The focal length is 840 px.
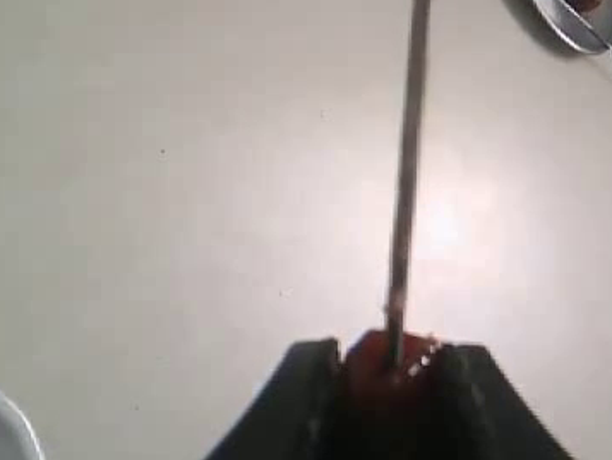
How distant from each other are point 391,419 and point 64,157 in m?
0.258

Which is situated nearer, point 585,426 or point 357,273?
point 357,273

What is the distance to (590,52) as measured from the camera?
688 millimetres

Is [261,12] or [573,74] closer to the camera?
[261,12]

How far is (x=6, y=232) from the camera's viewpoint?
0.315 m

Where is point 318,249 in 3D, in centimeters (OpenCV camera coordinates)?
(0.6, 1.0, 42.3)

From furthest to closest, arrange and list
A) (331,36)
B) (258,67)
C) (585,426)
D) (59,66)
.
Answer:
1. (585,426)
2. (331,36)
3. (258,67)
4. (59,66)

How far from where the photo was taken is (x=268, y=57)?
43.0 centimetres

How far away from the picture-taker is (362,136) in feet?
1.536

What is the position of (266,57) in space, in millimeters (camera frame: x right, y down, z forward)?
(-20, -88, 429)

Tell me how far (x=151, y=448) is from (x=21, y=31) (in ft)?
0.551

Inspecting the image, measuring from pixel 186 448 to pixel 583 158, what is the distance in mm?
436

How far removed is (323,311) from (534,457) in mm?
332

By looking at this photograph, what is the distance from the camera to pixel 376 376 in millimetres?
110

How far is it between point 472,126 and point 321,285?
194 millimetres

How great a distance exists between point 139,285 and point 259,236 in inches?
2.74

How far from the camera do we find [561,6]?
68.0 centimetres

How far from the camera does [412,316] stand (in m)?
0.463

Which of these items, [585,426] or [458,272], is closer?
[458,272]

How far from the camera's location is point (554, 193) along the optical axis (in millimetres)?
610

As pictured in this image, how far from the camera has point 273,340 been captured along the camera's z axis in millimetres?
390

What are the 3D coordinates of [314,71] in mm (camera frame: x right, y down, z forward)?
(4, -85, 451)

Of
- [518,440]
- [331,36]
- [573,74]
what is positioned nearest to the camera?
[518,440]
